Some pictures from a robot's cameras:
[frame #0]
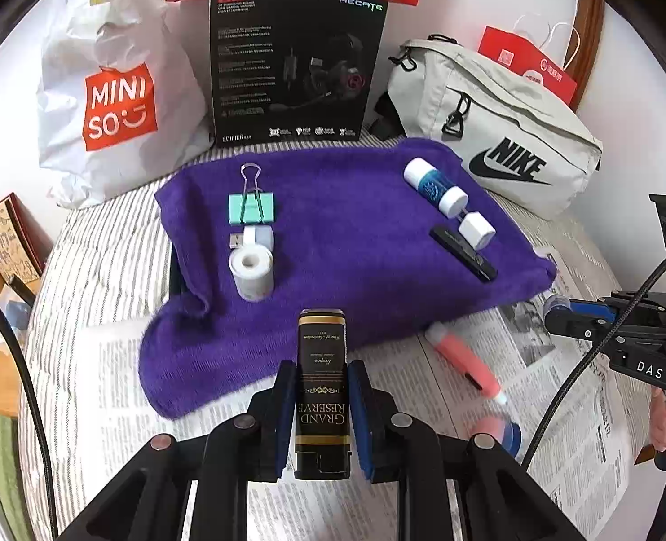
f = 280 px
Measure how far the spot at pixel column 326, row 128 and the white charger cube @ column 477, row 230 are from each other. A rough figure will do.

~248 millimetres

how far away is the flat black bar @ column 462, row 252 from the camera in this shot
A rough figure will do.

~244 millimetres

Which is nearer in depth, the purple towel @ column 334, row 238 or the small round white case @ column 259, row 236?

the small round white case

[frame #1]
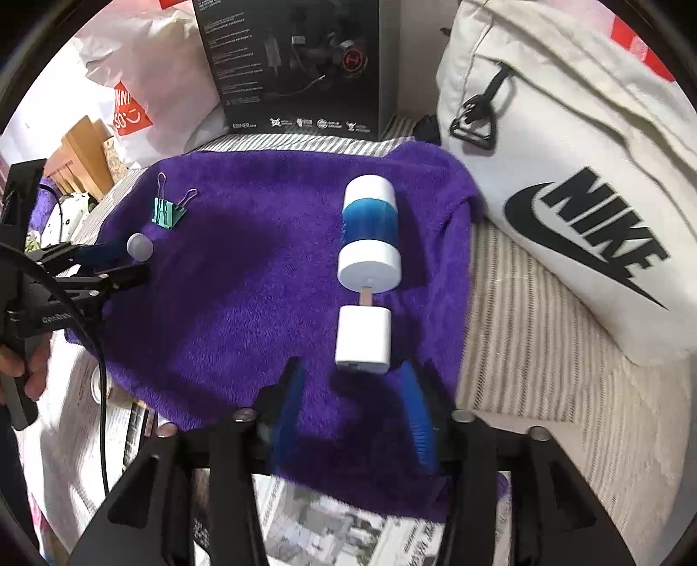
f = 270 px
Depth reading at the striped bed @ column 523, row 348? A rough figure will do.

~149 millimetres

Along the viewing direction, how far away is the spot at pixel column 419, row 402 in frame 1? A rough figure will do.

~90 millimetres

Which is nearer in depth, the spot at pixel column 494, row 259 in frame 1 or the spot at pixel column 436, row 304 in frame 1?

the spot at pixel column 436, row 304 in frame 1

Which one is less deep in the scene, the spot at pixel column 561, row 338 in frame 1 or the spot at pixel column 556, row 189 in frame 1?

the spot at pixel column 556, row 189 in frame 1

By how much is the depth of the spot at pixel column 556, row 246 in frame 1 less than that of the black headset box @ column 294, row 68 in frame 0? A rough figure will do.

129 millimetres

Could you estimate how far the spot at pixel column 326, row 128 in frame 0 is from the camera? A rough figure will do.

~360 millimetres

